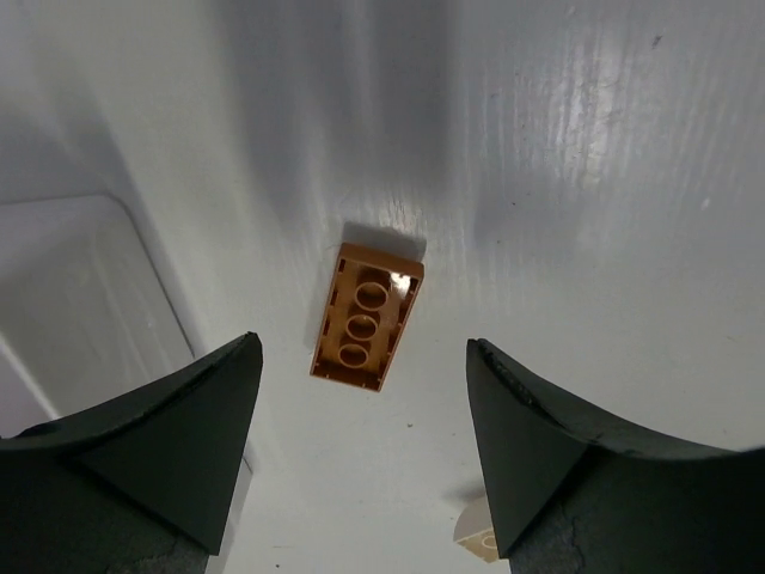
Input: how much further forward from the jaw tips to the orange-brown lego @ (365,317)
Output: It's 2.6 centimeters.
